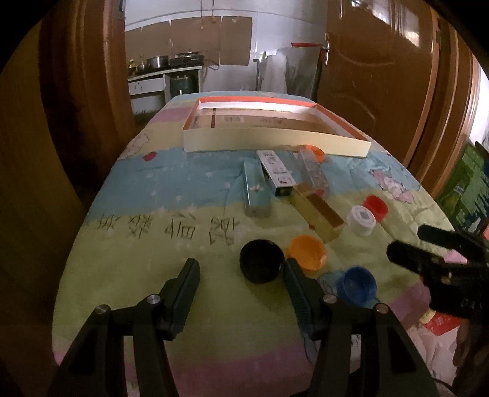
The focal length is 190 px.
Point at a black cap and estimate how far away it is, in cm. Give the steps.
Pixel: (261, 264)
Edges: (259, 238), (264, 283)
Size in the image = sqrt((264 - 259)^2 + (283 - 238)^2) = 45 px
Actual size: about 3.1 cm
Distance from the camera = focal length * actual size / size in the image = 190 * 3.1 / 45 = 13.1 cm
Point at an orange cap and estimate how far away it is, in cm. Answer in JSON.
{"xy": [307, 252], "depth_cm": 12.8}
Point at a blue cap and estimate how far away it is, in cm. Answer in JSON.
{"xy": [358, 284], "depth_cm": 11.4}
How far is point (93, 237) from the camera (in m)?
0.132
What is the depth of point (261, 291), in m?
0.117
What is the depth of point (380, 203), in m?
0.169
